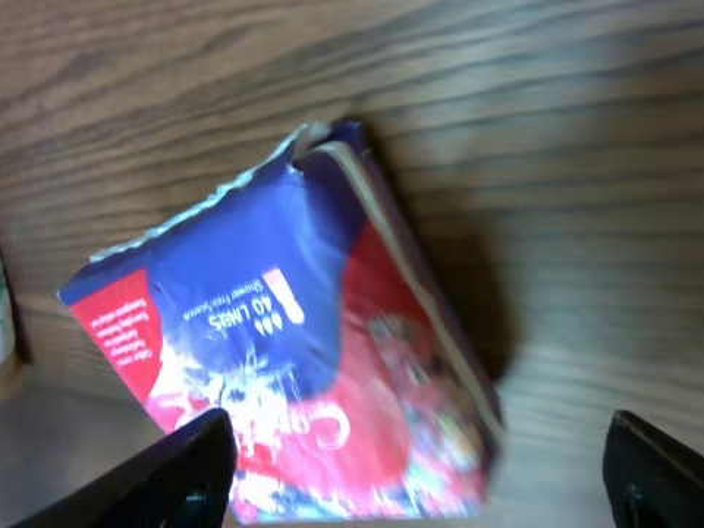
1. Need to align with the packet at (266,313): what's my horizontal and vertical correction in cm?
left by 4.4, up by 0.0
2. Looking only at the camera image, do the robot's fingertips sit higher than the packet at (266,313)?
no
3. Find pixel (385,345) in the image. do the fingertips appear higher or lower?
lower
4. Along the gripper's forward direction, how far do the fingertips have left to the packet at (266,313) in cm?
4.7
